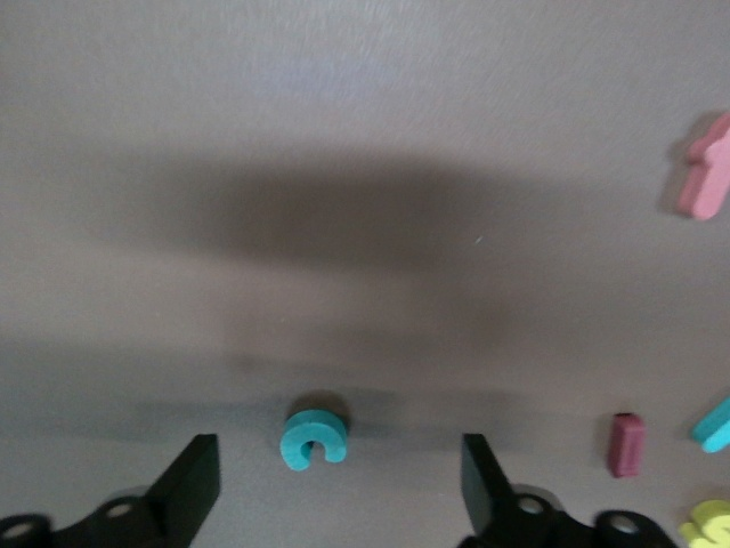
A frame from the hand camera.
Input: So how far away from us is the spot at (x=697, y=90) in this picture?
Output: Approximately 13 cm.
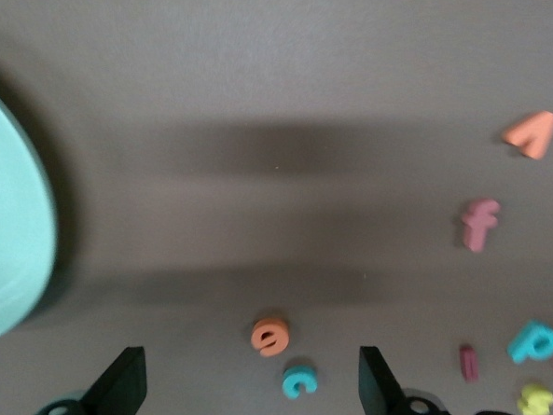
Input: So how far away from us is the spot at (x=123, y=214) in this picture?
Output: Approximately 22 cm.
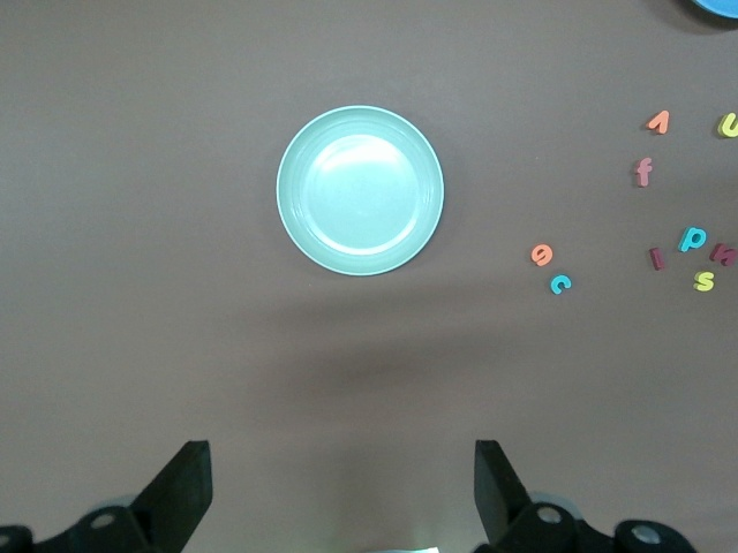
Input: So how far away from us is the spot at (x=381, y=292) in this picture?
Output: Approximately 57 cm.
